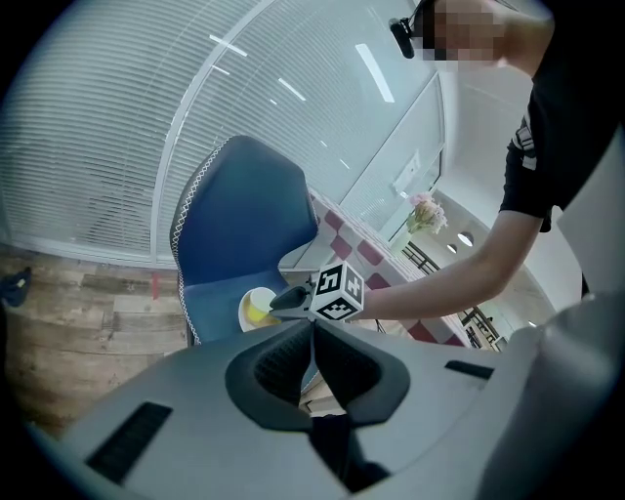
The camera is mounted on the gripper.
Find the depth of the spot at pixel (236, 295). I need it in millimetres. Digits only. 401
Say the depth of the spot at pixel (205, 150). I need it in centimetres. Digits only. 46.7
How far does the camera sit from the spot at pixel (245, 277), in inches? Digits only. 18.6
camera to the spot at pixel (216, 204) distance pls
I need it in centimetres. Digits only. 25.1
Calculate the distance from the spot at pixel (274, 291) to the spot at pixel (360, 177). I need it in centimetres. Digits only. 105.1
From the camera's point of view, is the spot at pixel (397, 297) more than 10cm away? Yes
